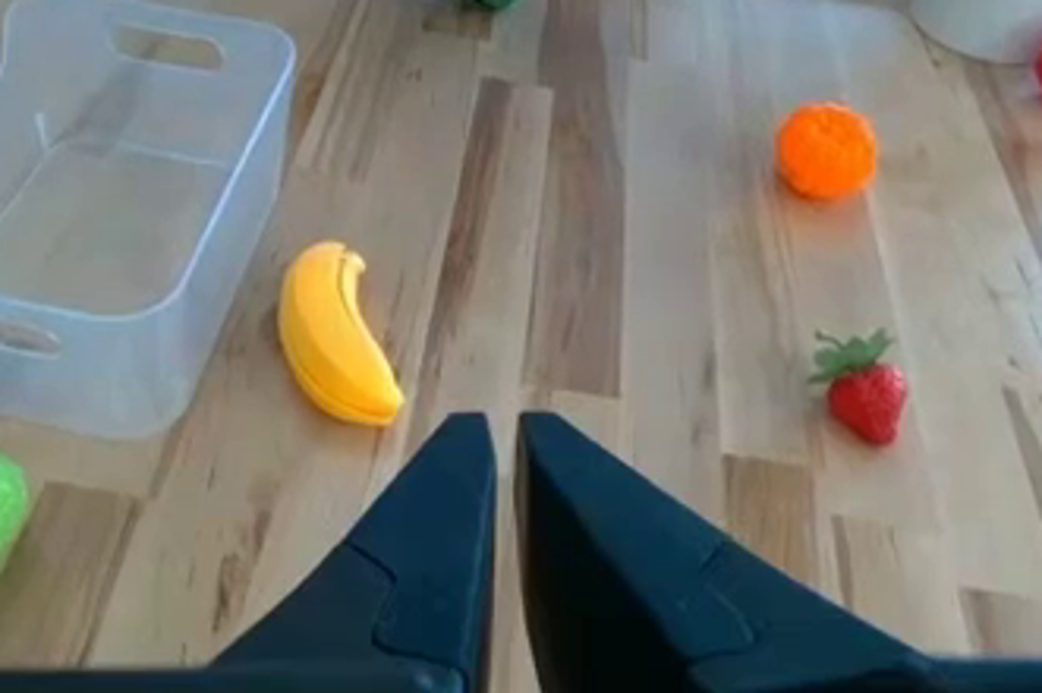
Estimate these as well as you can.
### Suppose a robot labels objects in order along a horizontal pass, and the orange fruit near (826, 146) gets an earlier label than the banana. Did it start at the left or right? Answer in JSON.
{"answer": "right"}

### If a pointer landed on the orange fruit near (826, 146) when it was meant for the banana, which direction would correct it, right or left? Answer in JSON.
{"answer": "left"}

